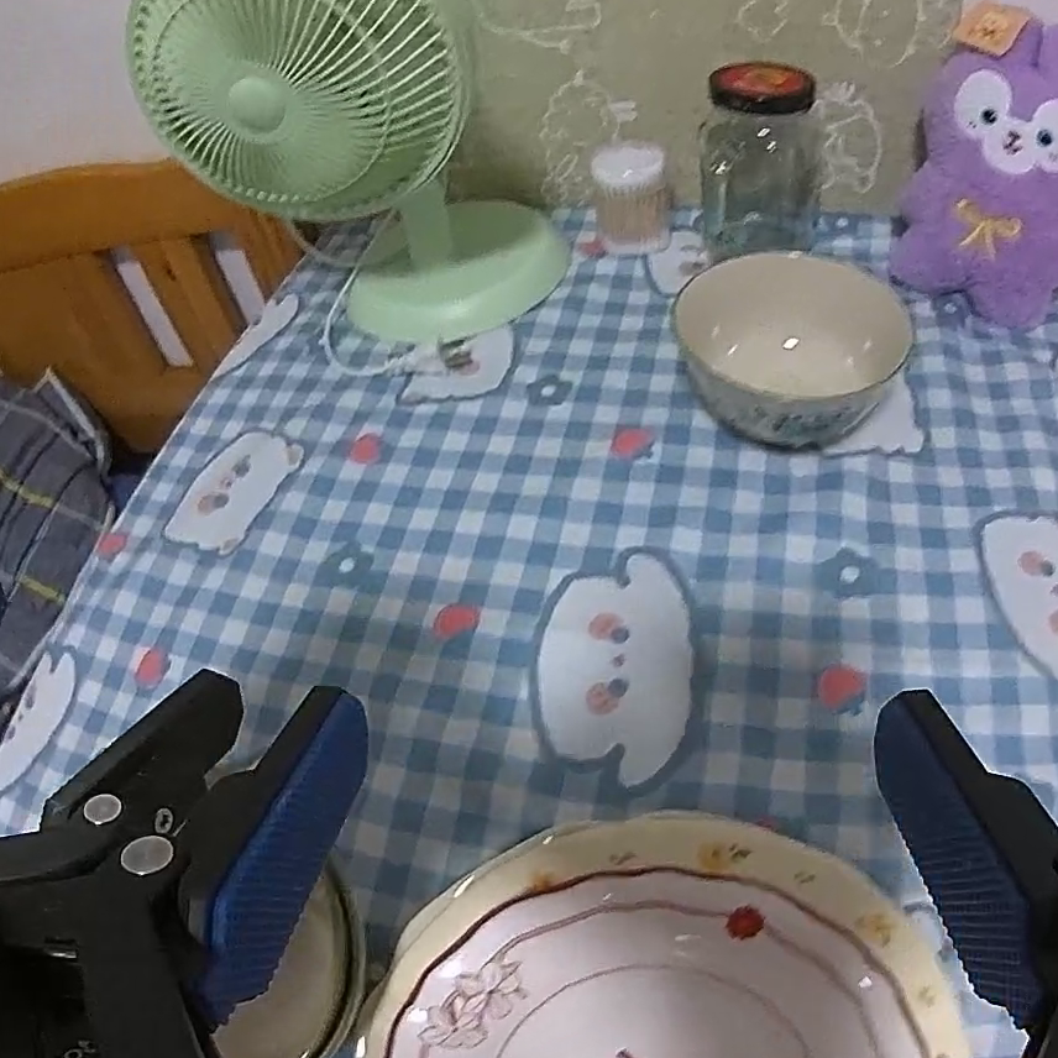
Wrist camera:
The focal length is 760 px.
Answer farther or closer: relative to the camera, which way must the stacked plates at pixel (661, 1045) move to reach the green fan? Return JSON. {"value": "farther"}
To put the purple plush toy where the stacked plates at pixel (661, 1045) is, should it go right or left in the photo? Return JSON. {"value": "left"}
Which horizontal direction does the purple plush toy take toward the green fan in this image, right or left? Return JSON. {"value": "left"}
